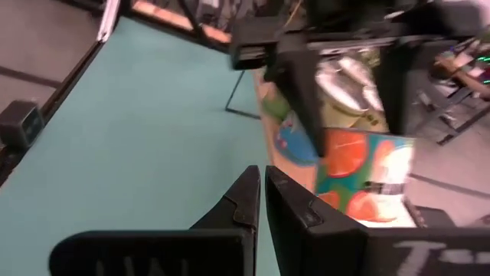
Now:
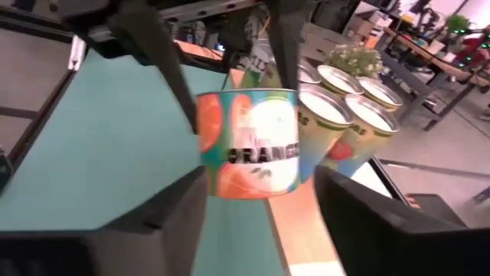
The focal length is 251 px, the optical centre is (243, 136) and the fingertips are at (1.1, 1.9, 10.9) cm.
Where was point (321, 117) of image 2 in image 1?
[337, 101]
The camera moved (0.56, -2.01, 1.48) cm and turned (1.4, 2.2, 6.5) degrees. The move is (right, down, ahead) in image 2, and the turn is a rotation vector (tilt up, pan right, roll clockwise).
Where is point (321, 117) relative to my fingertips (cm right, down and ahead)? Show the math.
In image 1: (337, 101)
Lens distortion: small
Corrected for the turn = (337, 101) rotated by (-1.4, -2.2, -6.5) degrees = (322, 98)
Parallax in y = 98 − 117 = -19 px
Pixels from centre = 98 − 136 = -38 px
Depth = (focal length × move down − pixels from centre × move ahead) ÷ parallax = (251 × (-2.01) − (-38) × 1.48) ÷ (-19) = (-504.51 − (-56.24)) ÷ (-19) = -448.27 ÷ (-19) = 23.6 cm
Right of the camera = (x − centre x) × depth ÷ focal length = (321 − 243) × 23.6 ÷ 251 = 7.3 cm
Down from the camera = (y − centre y) × depth ÷ focal length = (117 − 136) × 23.6 ÷ 251 = -1.8 cm
Offset = (right, down, depth) − fingertips = (7.3, -1.8, 23.6) − (1.1, 1.9, 10.9) = (6.2, -3.7, 12.7) cm
Is that point where the fingertips would close? no
